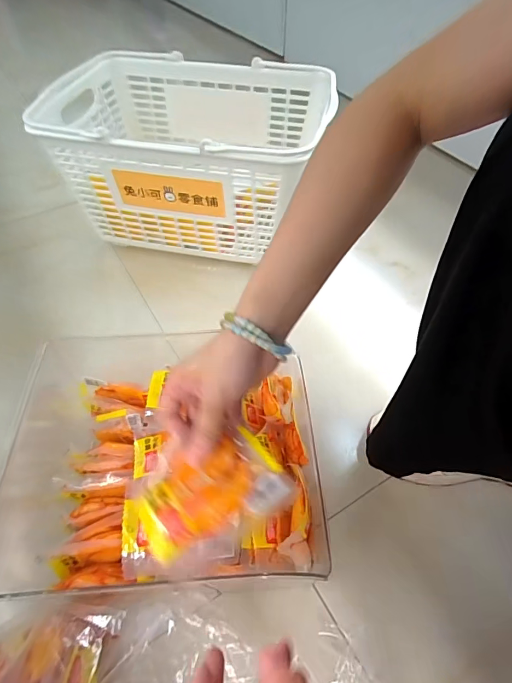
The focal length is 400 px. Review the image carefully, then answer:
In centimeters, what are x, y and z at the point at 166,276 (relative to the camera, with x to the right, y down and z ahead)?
(-16.2, -11.7, 72.1)

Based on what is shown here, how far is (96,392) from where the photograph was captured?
0.49 m

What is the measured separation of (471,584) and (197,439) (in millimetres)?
357

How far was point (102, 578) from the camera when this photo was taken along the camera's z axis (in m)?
0.37

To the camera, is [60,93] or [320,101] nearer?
[320,101]

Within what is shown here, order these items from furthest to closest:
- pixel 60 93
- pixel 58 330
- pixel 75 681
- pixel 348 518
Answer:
pixel 60 93 → pixel 58 330 → pixel 348 518 → pixel 75 681

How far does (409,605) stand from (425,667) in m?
0.05

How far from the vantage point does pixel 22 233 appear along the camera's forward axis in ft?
2.56

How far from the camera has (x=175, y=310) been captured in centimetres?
68.1

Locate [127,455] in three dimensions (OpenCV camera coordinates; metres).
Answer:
(-0.139, 0.123, 0.432)

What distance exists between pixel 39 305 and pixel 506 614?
75.4 cm

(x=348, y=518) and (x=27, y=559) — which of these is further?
(x=348, y=518)

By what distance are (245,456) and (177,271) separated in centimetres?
48.3

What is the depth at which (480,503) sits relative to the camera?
0.48 m

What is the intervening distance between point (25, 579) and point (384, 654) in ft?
1.17

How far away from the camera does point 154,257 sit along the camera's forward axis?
29.15 inches

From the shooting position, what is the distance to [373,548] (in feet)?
1.51

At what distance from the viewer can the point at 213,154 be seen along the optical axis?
52.5cm

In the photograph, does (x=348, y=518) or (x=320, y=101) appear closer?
(x=348, y=518)

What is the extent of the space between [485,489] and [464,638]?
16.0cm

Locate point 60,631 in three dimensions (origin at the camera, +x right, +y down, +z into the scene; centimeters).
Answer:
(-17.2, 25.5, 35.3)

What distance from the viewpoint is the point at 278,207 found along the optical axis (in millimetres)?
588

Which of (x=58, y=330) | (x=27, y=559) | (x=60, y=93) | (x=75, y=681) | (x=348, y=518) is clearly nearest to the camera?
(x=75, y=681)
